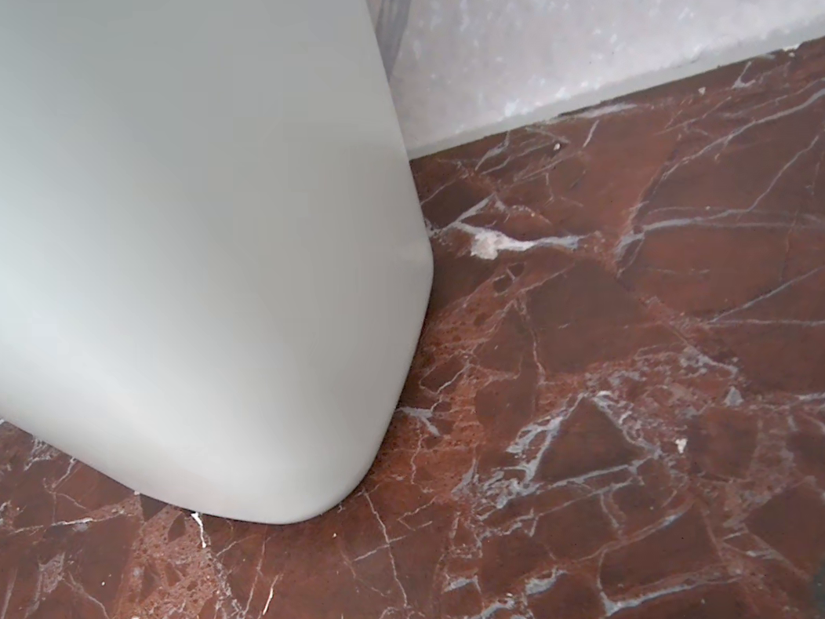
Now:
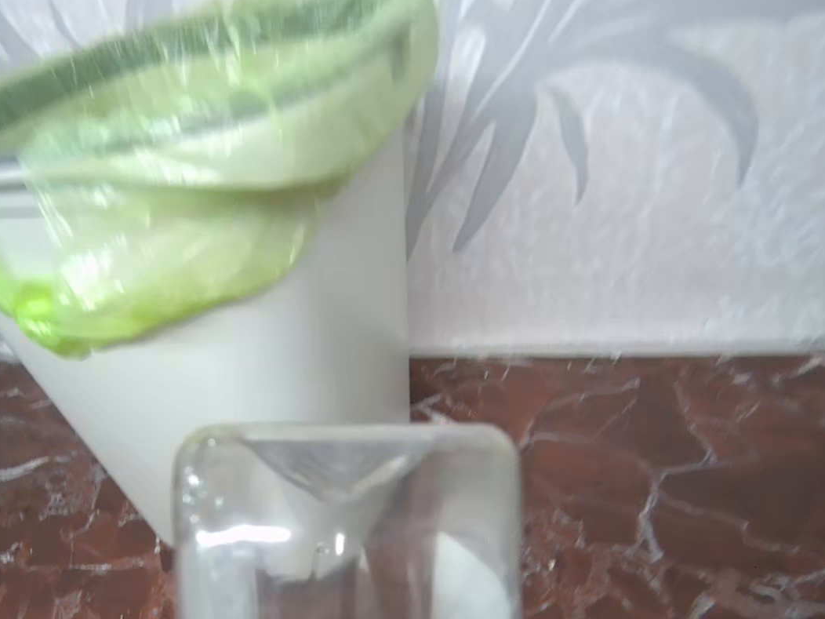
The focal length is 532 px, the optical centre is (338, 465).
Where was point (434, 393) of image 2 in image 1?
[479, 197]
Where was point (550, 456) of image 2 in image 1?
[674, 255]
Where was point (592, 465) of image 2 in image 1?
[751, 256]
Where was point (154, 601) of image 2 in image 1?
[135, 559]
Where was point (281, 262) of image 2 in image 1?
out of view
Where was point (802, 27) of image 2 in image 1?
out of view
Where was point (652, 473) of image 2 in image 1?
out of view
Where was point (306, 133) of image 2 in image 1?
out of view
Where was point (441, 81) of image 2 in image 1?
out of view
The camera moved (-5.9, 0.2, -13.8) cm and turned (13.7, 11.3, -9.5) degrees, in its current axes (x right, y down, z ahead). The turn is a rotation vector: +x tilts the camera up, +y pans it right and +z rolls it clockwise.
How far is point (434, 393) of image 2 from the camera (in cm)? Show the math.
Same point in image 1: (479, 197)
Lens distortion: small, but non-square pixels can throw off triangulation
Depth ≈ 53.2 cm
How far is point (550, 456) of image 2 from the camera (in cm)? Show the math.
Same point in image 1: (674, 255)
Lens distortion: small, but non-square pixels can throw off triangulation
Depth ≈ 45.3 cm
